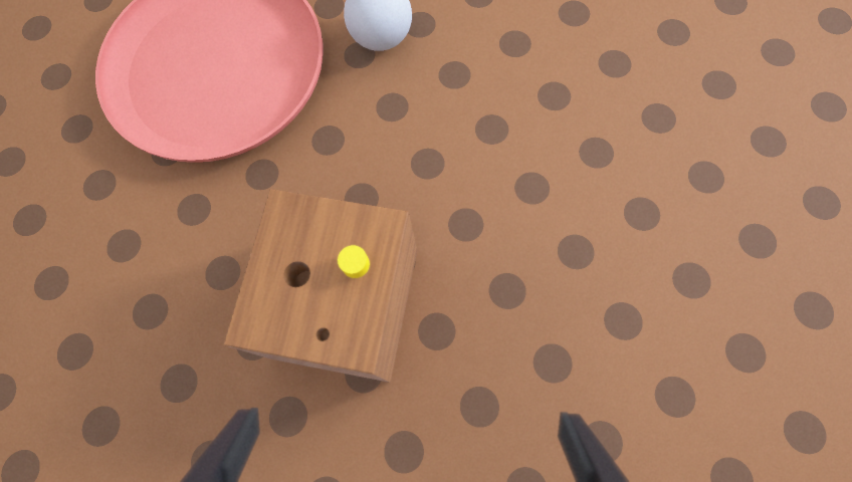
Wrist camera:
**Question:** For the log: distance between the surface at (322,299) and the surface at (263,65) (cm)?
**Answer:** 17.7 centimeters

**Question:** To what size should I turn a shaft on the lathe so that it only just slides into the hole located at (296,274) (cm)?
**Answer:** 1.1 centimeters

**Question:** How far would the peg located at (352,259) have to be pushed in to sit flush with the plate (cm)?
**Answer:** 0.8 centimeters

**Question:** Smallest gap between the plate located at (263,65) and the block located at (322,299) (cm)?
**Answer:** 5.4 centimeters

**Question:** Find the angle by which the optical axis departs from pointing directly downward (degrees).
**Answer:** 18 degrees

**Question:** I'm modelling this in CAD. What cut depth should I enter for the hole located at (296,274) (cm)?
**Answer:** 1.7 centimeters

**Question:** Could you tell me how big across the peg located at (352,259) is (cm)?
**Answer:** 1.2 centimeters

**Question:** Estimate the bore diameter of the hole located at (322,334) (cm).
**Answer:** 0.6 centimeters

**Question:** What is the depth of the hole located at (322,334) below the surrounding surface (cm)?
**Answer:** 0.8 centimeters

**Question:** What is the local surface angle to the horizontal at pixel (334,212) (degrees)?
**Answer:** 0 degrees

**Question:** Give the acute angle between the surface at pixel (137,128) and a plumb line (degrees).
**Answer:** 65 degrees

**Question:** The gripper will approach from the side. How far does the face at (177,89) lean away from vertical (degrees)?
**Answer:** 90 degrees

